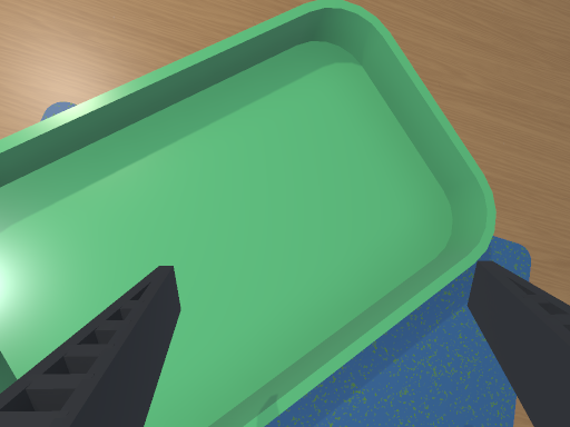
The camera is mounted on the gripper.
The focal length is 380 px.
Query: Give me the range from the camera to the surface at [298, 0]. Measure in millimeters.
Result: About 293 millimeters
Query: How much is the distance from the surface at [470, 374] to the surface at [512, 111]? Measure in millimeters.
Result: About 211 millimeters
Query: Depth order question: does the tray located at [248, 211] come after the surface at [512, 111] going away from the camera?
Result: No
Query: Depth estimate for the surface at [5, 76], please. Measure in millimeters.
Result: About 241 millimeters
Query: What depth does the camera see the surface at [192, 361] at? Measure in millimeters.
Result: About 229 millimeters
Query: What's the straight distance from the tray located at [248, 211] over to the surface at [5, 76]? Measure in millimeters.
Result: About 176 millimeters
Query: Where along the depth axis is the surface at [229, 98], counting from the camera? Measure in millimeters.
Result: About 263 millimeters
